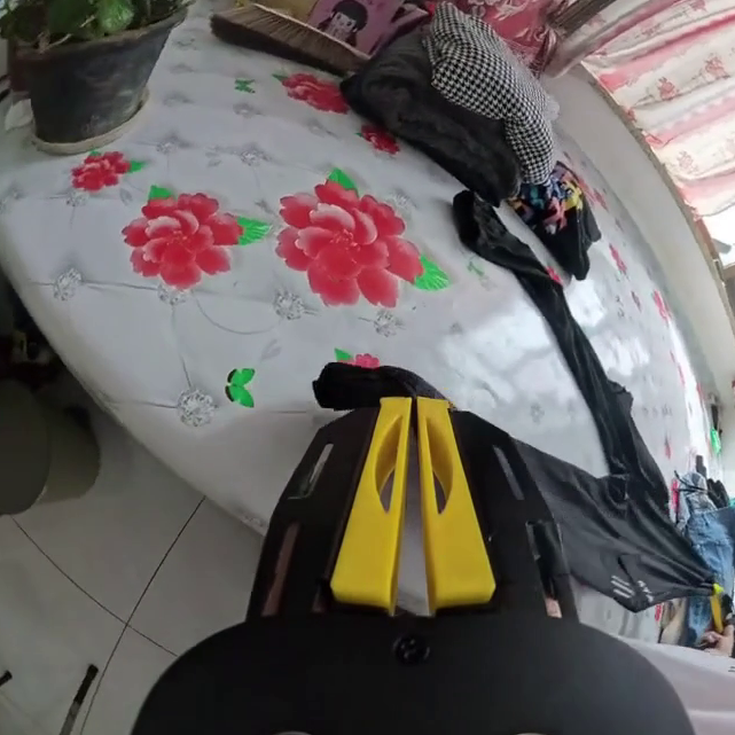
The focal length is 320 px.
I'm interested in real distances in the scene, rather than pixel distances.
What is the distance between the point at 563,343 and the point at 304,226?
0.545m

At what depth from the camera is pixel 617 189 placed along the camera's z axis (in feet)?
4.527

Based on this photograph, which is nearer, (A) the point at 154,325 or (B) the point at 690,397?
(A) the point at 154,325

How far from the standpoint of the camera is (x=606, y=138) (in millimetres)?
1217

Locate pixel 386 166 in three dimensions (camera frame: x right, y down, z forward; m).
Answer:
(0.024, -0.364, 0.528)

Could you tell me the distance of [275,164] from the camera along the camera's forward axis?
1.385 feet

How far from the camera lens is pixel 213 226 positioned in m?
0.355

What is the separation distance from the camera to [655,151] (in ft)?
3.598

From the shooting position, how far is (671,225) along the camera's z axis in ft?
4.162

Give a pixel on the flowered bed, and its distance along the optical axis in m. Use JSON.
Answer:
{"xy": [210, 298], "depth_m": 0.327}

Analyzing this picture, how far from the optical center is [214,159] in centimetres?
38.3

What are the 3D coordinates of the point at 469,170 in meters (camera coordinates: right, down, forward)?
(0.201, -0.427, 0.599)

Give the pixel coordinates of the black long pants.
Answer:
[600, 516]

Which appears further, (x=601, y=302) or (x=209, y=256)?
(x=601, y=302)

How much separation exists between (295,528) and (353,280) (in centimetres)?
37.6

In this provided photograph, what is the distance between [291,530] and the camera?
72mm

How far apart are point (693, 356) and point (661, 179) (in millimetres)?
1275

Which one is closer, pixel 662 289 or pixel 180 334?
pixel 180 334

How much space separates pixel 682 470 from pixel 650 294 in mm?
933
